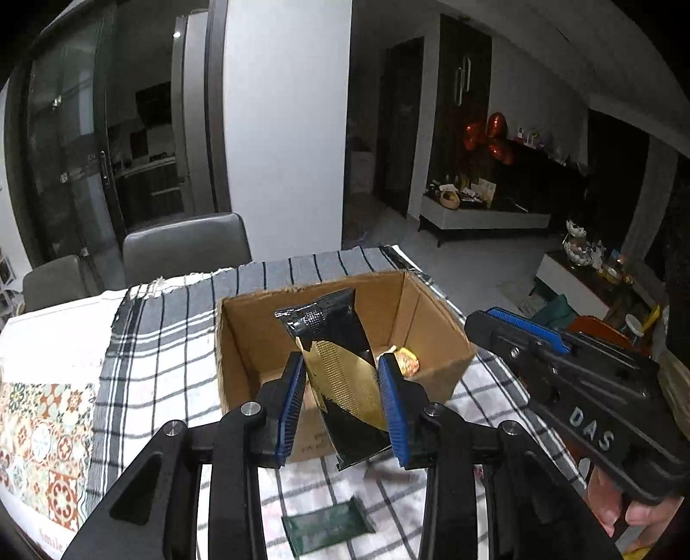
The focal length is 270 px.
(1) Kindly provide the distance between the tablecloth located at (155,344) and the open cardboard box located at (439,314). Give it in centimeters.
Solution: 46.9 centimeters or so.
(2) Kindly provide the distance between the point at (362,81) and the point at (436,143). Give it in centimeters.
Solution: 159.3 centimeters or so.
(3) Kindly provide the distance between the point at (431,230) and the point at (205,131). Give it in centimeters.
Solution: 216.2 centimeters or so.
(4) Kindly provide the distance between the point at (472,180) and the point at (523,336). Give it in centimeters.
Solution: 276.7 centimeters or so.
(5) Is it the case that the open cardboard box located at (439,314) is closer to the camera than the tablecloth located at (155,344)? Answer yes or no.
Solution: Yes.
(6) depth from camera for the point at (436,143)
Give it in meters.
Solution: About 2.049 meters from the camera.
